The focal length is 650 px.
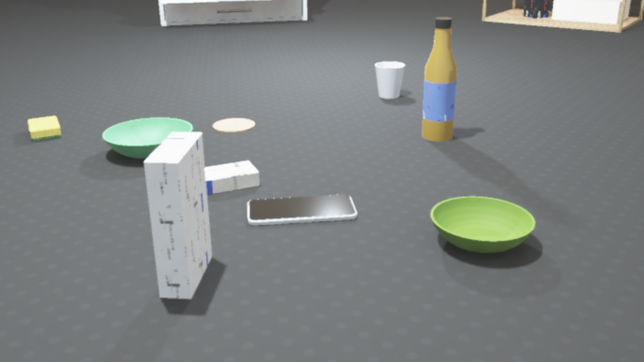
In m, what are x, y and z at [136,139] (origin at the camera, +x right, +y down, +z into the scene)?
(-0.363, -0.081, 1.255)

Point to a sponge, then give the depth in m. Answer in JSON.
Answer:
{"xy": [44, 129], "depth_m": 1.282}

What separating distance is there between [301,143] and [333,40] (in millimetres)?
1084

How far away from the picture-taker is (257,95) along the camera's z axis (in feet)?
5.208

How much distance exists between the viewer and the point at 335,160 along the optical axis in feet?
3.824

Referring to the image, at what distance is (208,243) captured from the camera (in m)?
0.826

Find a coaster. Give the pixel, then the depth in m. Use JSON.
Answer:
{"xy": [233, 125], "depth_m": 1.353}

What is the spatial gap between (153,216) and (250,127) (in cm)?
64.3

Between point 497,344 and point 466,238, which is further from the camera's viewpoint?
point 466,238

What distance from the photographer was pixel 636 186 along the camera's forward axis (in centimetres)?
104.7

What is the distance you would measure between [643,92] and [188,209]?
49.87 inches

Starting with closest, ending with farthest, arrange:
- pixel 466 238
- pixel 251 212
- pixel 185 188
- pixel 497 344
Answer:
1. pixel 497 344
2. pixel 185 188
3. pixel 466 238
4. pixel 251 212

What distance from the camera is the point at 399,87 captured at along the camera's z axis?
1.542m

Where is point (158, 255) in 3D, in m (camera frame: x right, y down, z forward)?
(-0.187, 0.085, 0.735)

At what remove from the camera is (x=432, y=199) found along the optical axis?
1008 millimetres

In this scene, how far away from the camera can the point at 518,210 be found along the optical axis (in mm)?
892

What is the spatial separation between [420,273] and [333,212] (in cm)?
19.2

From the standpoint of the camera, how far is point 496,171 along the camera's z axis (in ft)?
3.648

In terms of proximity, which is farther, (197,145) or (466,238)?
(466,238)

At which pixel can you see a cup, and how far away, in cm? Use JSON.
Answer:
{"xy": [389, 78], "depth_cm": 152.1}

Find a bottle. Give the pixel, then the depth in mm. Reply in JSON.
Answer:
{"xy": [440, 86], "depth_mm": 1215}
